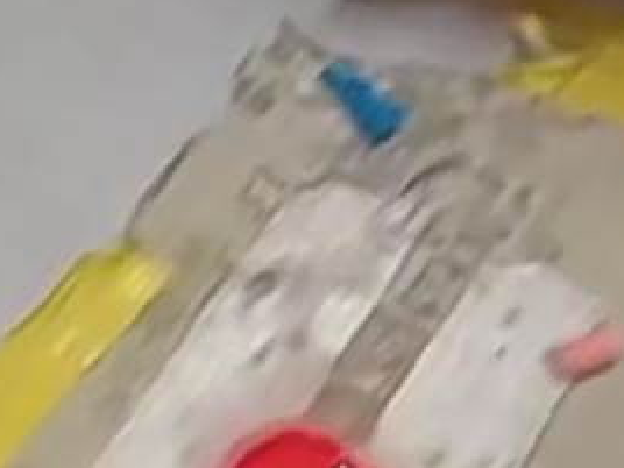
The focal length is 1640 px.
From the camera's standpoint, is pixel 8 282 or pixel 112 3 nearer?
pixel 8 282

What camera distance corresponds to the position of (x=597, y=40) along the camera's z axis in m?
0.315

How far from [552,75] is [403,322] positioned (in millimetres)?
59

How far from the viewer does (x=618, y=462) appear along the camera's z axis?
0.915 ft

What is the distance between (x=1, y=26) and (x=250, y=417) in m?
0.093

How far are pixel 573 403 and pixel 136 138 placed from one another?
91 mm

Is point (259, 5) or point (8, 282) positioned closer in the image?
point (8, 282)

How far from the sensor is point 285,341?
28.1 centimetres

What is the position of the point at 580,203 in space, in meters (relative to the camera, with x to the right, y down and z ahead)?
(0.048, -0.005, 0.299)

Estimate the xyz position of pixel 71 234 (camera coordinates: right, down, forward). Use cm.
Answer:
(-4.3, 0.0, 28.9)

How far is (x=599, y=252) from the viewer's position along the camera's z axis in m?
0.295

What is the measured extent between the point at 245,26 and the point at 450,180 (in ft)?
0.163

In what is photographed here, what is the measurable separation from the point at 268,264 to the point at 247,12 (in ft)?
0.186

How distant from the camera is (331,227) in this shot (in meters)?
0.290

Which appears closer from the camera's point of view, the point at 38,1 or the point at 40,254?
the point at 40,254

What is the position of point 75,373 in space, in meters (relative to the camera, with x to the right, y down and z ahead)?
(-0.040, 0.024, 0.275)

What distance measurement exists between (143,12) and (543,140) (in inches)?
3.16

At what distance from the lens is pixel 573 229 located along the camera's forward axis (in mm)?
297

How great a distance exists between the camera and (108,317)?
0.279 meters

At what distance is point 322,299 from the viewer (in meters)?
0.284

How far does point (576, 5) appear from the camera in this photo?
1.039 ft
